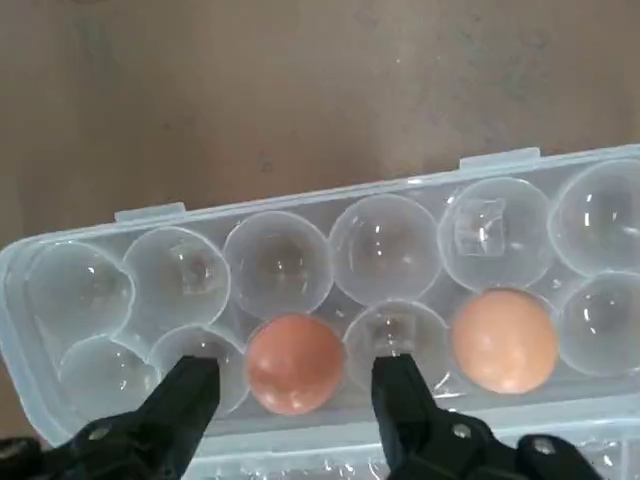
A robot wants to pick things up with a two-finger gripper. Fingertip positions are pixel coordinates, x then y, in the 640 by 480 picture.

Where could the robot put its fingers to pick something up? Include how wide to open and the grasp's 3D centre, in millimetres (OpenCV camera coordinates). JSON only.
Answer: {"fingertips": [[439, 378], [558, 283]], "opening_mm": 66, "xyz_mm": [77, 39, 169]}

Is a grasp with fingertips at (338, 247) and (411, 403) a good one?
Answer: No

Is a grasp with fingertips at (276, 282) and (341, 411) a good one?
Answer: Yes

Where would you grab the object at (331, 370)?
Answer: [[235, 377], [359, 330]]

